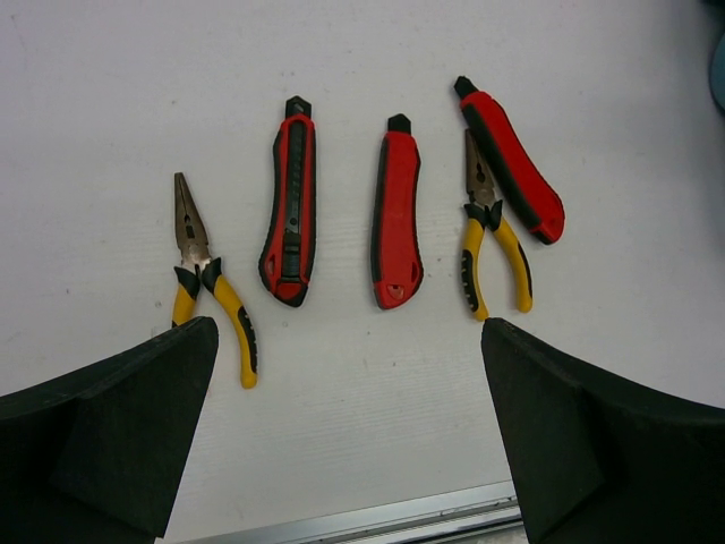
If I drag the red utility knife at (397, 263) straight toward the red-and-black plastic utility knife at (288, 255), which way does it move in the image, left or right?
left
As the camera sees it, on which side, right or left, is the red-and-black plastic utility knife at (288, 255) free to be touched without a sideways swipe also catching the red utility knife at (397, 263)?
left
